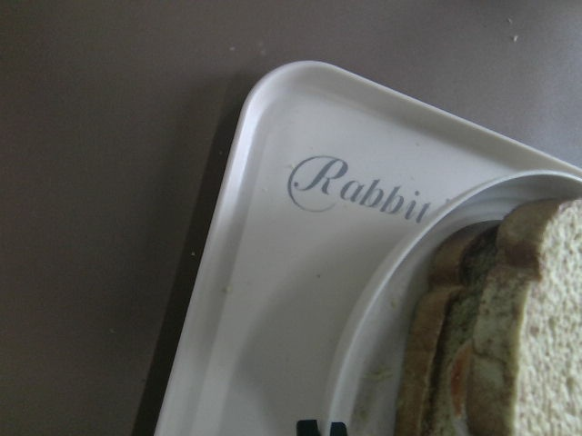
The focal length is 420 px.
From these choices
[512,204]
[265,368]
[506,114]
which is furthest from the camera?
[506,114]

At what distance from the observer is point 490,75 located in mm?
206

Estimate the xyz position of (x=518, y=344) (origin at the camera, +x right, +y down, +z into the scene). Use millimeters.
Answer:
(60, 33, 112)

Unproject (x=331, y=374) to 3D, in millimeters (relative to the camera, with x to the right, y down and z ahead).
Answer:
(14, 53, 146)

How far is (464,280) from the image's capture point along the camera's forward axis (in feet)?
0.451

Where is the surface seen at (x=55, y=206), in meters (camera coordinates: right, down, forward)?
(-0.076, -0.004, 0.136)

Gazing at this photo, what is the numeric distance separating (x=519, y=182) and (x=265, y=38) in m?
0.114

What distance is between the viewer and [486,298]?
12.5cm

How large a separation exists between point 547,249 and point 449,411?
54mm

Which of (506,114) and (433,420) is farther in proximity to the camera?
(506,114)

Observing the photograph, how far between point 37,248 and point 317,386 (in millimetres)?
103

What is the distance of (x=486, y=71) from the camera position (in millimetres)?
205

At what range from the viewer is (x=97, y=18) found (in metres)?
0.142

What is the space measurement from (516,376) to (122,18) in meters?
0.165

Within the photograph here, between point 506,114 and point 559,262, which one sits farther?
point 506,114

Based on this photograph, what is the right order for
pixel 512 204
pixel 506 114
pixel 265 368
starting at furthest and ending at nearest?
pixel 506 114
pixel 512 204
pixel 265 368

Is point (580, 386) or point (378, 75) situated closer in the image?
point (580, 386)

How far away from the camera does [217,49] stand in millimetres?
159

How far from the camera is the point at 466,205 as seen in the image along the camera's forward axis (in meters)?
0.158

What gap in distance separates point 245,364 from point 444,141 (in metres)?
0.125

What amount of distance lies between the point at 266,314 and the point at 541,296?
0.084m

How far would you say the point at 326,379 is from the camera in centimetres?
14.8

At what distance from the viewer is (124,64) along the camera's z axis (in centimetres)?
14.5
